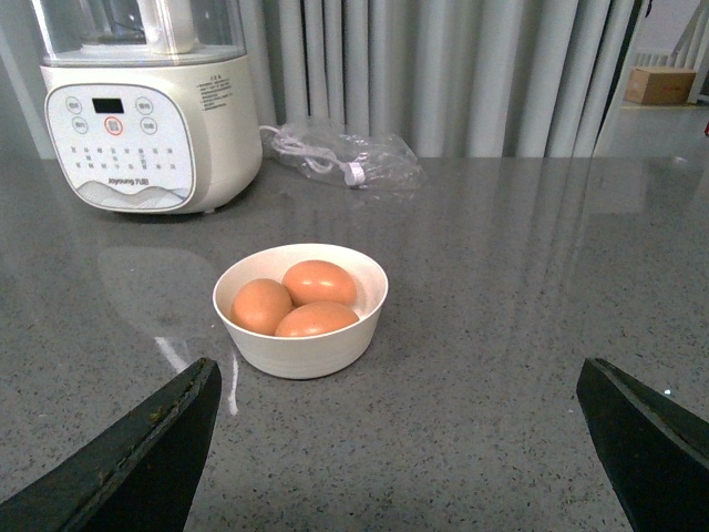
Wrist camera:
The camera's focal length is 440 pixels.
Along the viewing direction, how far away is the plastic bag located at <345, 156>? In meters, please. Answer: about 0.614 m
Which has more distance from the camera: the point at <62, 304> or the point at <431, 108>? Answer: the point at <431, 108>
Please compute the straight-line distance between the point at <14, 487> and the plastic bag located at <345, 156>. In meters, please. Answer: about 0.501 m
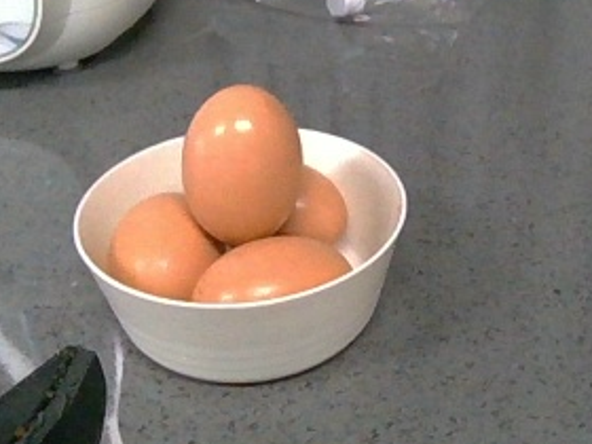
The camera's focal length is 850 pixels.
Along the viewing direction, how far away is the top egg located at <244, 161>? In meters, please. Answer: about 0.280 m
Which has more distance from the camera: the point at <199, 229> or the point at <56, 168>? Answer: the point at <56, 168>
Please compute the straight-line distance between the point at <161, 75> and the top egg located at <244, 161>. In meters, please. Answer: about 0.262 m
